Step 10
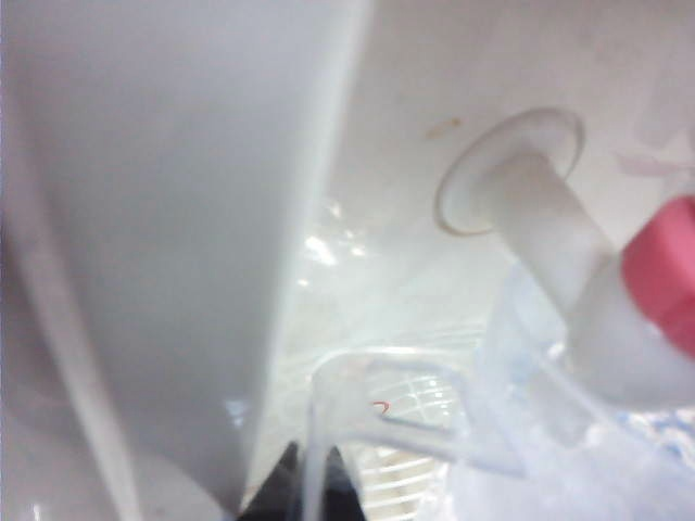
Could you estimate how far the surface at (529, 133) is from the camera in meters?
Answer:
0.094 meters
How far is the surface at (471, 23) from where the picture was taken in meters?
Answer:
0.072 meters
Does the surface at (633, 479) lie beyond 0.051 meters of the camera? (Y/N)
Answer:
Y
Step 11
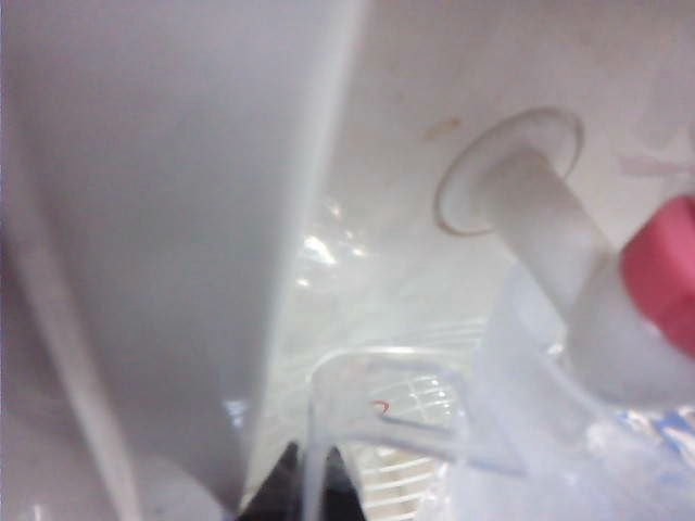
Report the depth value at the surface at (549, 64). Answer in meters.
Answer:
0.083 meters
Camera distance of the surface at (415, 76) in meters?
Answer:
0.076 meters
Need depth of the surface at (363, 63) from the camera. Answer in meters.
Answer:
0.072 meters
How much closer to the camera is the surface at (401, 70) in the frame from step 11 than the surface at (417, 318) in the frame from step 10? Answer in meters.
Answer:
0.061 meters
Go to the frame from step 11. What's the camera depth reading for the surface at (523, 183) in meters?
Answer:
0.096 meters
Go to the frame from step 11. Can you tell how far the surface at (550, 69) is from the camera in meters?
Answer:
0.084 meters
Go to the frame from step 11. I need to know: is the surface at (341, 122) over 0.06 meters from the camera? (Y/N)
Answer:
Y
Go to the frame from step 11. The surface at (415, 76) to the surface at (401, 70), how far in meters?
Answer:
0.003 meters
